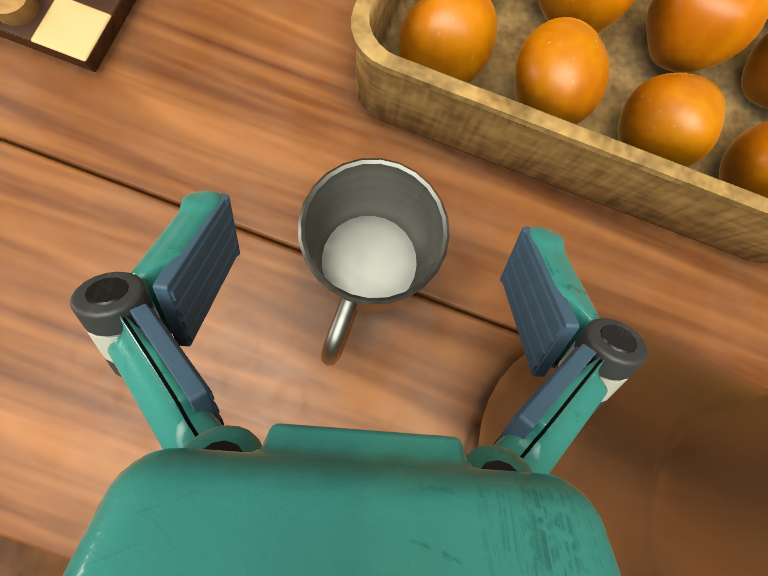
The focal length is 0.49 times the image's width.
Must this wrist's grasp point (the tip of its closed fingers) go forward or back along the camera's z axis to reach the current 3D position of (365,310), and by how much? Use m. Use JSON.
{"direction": "forward", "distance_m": 0.084}

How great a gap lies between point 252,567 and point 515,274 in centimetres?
11.2

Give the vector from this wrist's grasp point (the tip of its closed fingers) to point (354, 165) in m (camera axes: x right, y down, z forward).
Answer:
(-0.011, -0.042, 0.050)

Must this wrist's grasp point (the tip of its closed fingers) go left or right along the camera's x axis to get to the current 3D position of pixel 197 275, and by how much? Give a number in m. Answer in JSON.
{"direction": "left", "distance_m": 0.049}

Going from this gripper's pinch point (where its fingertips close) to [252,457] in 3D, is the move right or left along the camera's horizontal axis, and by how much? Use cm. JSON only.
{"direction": "left", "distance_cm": 1.6}

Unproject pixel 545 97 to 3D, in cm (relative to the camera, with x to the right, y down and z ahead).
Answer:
(9.5, -11.2, 22.6)

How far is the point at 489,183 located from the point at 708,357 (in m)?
0.19

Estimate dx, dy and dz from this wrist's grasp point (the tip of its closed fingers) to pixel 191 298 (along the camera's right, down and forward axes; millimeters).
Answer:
(-49, 20, -31)

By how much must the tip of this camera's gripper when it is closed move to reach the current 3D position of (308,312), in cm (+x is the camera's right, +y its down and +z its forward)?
(-4.6, 3.3, 11.3)

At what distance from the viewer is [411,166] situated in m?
0.27

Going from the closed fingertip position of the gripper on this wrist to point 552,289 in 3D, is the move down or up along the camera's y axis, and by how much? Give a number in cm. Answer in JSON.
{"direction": "down", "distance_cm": 1.8}

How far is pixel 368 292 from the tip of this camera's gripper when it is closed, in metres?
0.12

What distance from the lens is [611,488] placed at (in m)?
0.14

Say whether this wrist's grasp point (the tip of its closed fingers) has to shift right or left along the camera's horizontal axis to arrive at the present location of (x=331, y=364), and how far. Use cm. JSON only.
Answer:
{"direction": "left", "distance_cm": 2.3}

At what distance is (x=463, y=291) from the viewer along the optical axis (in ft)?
0.84

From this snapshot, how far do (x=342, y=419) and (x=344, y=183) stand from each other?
14.2cm

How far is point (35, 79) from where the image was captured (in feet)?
0.85

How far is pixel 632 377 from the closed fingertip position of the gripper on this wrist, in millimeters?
124

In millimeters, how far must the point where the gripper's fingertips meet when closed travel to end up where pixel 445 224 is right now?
60

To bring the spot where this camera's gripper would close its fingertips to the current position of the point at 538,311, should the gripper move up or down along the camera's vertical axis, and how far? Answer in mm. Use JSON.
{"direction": "down", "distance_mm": 24}
